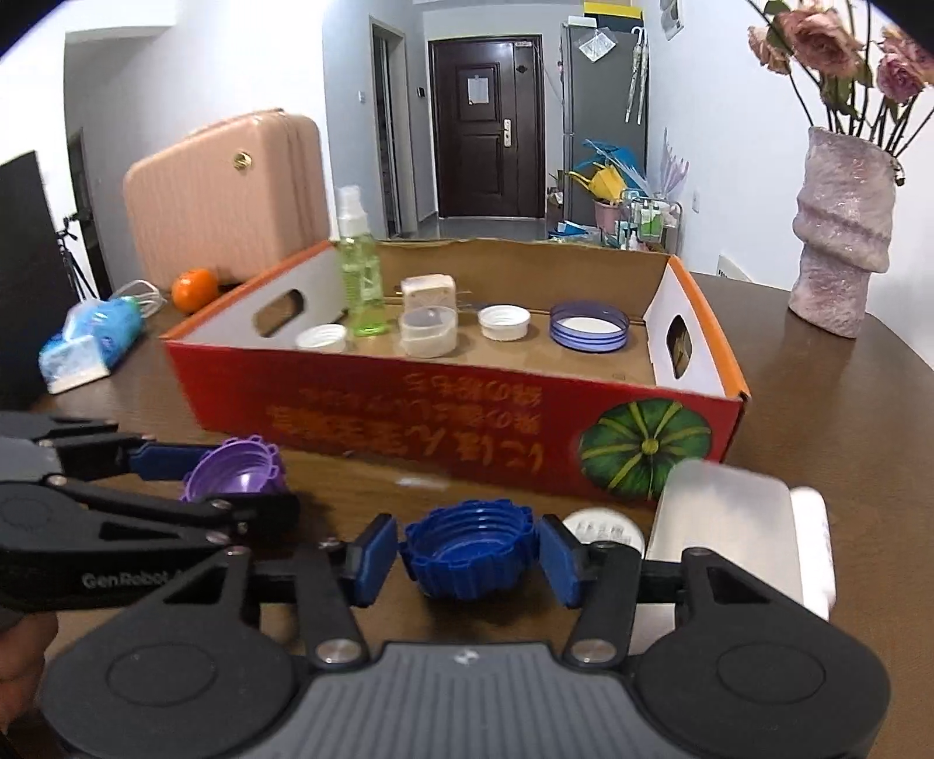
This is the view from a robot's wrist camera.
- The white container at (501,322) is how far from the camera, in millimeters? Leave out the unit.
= 341
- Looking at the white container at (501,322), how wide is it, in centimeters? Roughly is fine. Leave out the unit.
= 4
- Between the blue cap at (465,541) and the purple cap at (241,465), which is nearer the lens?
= blue cap
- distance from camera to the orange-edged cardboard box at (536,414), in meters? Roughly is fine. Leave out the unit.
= 0.18
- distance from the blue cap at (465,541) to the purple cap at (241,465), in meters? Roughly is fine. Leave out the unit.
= 0.12
